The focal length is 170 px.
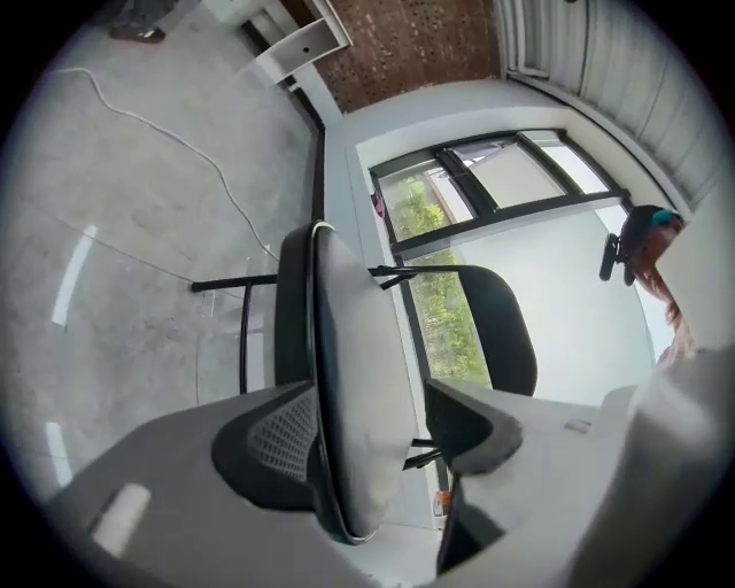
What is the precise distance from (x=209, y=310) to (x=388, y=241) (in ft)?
3.036

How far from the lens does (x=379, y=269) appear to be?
0.427 metres

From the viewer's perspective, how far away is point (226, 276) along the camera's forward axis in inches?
16.96

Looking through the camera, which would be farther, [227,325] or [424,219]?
[424,219]

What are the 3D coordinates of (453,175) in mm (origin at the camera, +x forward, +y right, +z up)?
(1068, 628, 908)

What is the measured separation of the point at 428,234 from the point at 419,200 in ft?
1.740

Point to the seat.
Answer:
(350, 380)

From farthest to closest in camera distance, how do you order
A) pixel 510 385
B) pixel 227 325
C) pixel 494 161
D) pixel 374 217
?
pixel 494 161 → pixel 374 217 → pixel 227 325 → pixel 510 385

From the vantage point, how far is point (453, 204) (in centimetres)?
113.2

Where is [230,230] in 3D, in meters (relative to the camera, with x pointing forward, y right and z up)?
(0.463, -0.457, 0.219)

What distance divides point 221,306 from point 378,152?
153.1 centimetres

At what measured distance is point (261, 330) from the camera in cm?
50.9

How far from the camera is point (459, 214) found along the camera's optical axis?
3.563 ft

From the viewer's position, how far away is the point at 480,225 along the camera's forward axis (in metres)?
0.834

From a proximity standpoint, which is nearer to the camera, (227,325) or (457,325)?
(227,325)

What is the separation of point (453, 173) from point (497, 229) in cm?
57.4

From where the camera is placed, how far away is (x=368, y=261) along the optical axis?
2.431 feet

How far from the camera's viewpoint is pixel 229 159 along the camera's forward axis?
0.462 m
